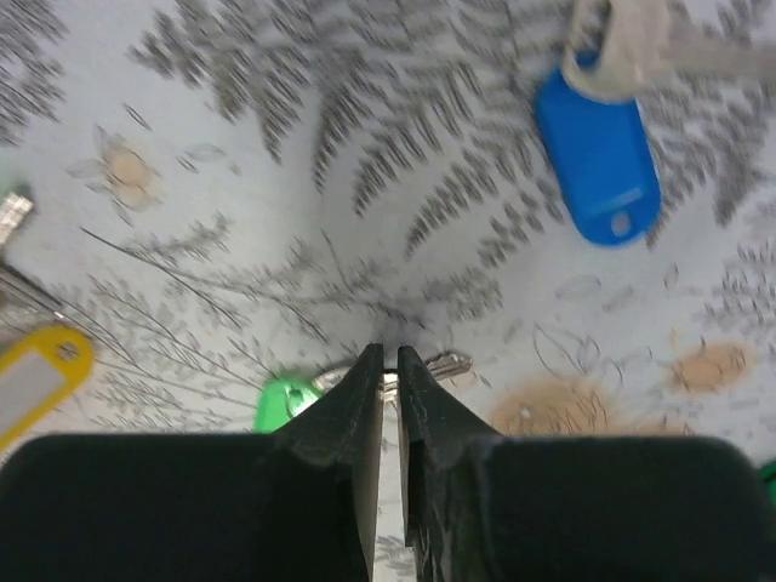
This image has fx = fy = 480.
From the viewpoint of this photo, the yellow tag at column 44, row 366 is 14.6 cm away.
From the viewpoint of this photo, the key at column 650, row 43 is 10.4 cm away.
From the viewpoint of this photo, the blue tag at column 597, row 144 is 11.3 cm away.
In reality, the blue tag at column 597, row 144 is 2.3 cm wide.
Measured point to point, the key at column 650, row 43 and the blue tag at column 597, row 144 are 2.3 cm apart.
